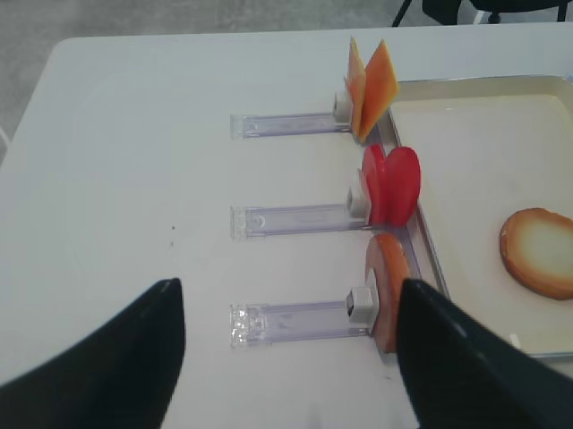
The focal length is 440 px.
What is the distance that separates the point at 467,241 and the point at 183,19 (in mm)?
2082

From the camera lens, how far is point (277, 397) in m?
0.37

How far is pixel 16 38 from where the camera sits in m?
2.18

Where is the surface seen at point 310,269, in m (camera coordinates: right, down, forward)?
(0.023, 0.076, 0.443)

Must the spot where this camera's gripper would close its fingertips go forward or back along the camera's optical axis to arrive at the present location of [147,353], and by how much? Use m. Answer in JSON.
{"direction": "back", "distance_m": 0.029}

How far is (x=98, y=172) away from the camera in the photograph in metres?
0.53

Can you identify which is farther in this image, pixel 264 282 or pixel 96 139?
pixel 96 139

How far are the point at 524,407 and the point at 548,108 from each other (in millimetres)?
615

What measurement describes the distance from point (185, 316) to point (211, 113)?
28.5 cm

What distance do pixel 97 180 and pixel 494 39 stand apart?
0.60 meters

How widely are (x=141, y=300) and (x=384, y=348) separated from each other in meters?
0.29

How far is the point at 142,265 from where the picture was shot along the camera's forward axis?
1.467 ft

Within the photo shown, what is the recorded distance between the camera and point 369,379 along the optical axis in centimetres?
37.8

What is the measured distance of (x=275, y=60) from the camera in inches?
25.86

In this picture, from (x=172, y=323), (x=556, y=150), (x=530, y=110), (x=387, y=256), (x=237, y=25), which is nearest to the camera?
(x=172, y=323)

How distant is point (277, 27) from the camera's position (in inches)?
83.10

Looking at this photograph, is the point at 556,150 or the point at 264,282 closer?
the point at 264,282

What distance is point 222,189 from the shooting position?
0.51 metres

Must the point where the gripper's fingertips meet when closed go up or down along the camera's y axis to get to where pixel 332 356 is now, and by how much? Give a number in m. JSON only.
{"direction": "down", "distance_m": 0.116}

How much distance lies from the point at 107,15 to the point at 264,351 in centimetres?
230.9

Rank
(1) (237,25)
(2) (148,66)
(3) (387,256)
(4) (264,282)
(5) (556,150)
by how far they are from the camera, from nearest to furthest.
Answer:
(3) (387,256)
(4) (264,282)
(5) (556,150)
(2) (148,66)
(1) (237,25)

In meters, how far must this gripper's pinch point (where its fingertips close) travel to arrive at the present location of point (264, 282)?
0.32

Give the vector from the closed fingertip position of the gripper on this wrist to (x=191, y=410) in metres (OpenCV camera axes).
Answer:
(-0.080, 0.150, 0.243)

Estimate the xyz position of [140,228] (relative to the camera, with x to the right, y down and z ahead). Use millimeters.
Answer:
(-159, 37, 475)

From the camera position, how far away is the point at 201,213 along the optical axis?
48.7 centimetres

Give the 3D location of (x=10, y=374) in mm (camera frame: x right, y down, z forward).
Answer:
(-240, 156, 383)

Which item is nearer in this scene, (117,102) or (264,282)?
(264,282)
